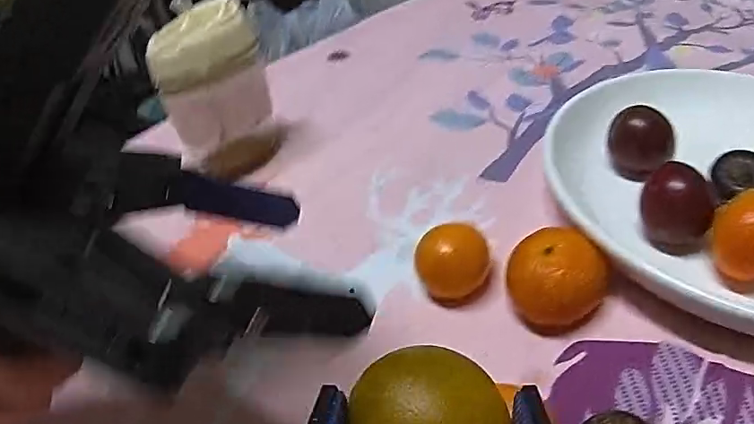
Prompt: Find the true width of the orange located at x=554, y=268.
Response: 4.3 cm.

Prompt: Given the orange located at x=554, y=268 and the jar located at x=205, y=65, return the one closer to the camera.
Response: The orange.

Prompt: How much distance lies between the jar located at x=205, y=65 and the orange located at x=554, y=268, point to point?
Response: 26.6 cm.

